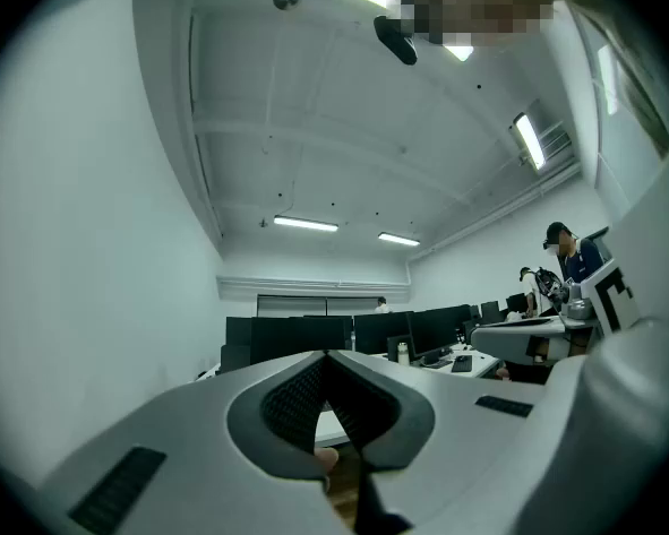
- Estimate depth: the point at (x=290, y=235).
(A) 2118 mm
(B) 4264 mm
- B
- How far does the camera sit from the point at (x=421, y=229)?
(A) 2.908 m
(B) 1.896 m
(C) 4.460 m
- C
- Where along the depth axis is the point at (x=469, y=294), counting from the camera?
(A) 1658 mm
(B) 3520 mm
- B
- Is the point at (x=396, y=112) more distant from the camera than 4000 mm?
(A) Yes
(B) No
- B
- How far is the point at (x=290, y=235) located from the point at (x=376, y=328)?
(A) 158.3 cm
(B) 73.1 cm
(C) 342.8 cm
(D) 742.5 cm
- C
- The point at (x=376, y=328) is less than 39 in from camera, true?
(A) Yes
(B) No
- B
